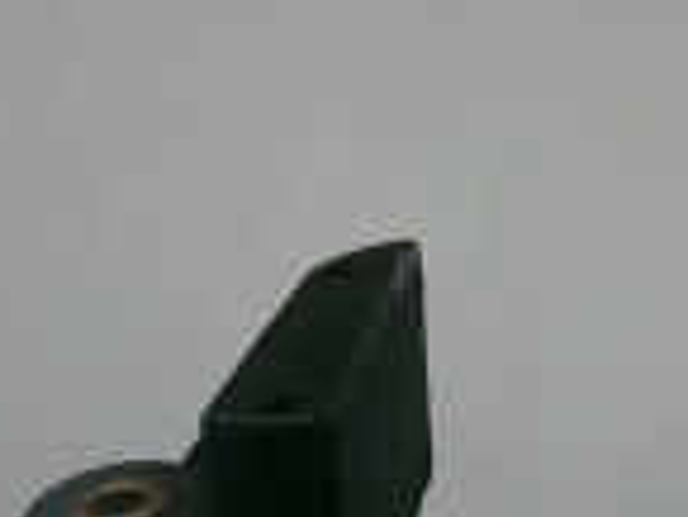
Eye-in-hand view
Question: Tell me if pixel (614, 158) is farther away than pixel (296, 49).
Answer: No

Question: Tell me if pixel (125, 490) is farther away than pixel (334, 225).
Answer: No

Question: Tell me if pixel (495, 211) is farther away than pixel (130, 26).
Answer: No

